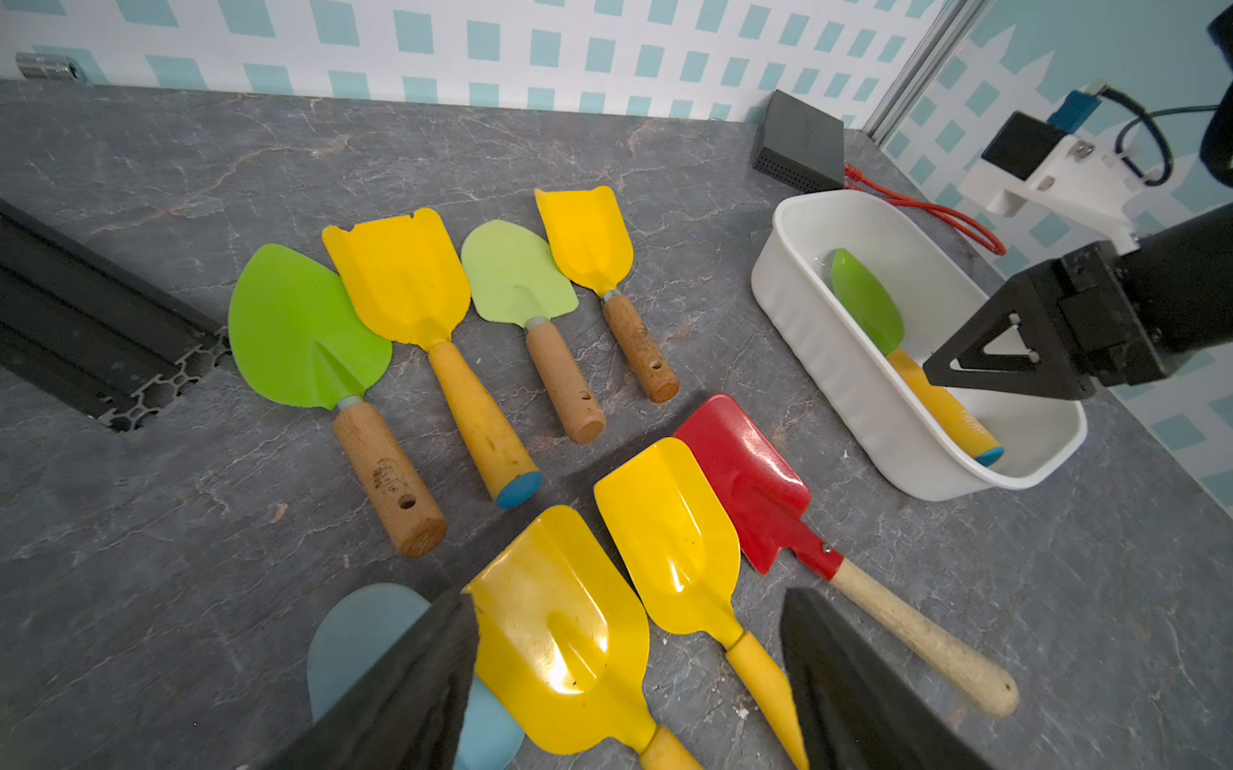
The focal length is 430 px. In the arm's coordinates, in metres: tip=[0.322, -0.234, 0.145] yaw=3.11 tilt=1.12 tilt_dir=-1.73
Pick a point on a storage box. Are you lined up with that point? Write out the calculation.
Storage box: at (860, 406)
Spot straight below the gripper: (551, 663)
Error right in the image ≈ 0.203 m
Error up in the image ≈ 0.148 m
Image right, in the arm's axes = (cos(yaw), sin(yaw)) = (cos(3.11), sin(3.11)) = (-1.000, 0.032)
Image up, in the arm's axes = (-sin(yaw), cos(yaw)) = (-0.032, -1.000)
Move = error right × image right + error up × image up = 0.203 × (-1.000, 0.032) + 0.148 × (-0.032, -1.000) = (-0.208, -0.142) m
Target = tip + move = (0.322, -0.234) + (-0.208, -0.142) = (0.114, -0.376) m
Distance to move = √((-0.208)² + (-0.142)²) = 0.252 m
Lined up (within 0.02 m)? 0.252 ≥ 0.02, so no
